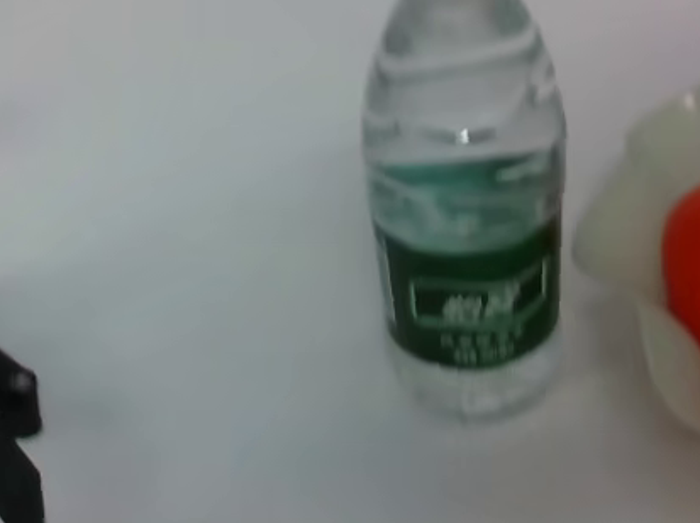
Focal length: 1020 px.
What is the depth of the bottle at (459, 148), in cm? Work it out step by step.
Physical size ~ 5.7 cm
Edge pixels: (363, 148), (563, 148)
Size in pixels = 563 - 363 = 200 px
Depth = focal length * physical size / size in pixels = 1020 * 5.7 / 200 = 29.1 cm
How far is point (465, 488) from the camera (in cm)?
33.6
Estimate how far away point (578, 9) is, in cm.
54.6
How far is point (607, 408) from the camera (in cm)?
35.0
